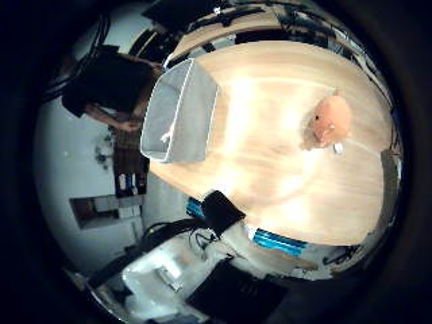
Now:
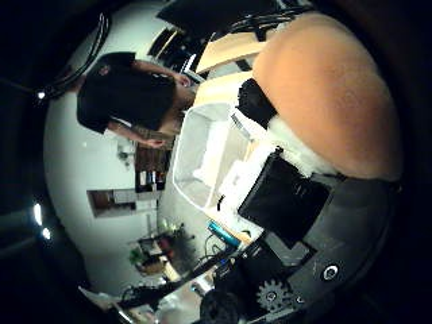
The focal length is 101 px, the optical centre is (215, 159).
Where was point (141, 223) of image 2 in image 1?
[126, 232]
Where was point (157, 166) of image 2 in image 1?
[136, 169]
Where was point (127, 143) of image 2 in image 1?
[105, 145]
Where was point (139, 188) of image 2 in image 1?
[119, 193]
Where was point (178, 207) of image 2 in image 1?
[161, 206]
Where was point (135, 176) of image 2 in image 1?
[114, 180]
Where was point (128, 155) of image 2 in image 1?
[107, 158]
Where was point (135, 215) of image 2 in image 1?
[120, 224]
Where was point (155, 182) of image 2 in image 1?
[136, 186]
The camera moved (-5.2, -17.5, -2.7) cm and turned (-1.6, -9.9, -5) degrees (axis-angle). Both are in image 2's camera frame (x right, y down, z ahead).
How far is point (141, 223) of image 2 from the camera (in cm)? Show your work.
In image 1: (126, 232)
Lens distortion: too large to triangulate
Depth ≈ 251.8 cm
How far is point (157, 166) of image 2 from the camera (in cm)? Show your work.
In image 1: (136, 169)
Lens distortion: too large to triangulate
Depth ≈ 226.8 cm
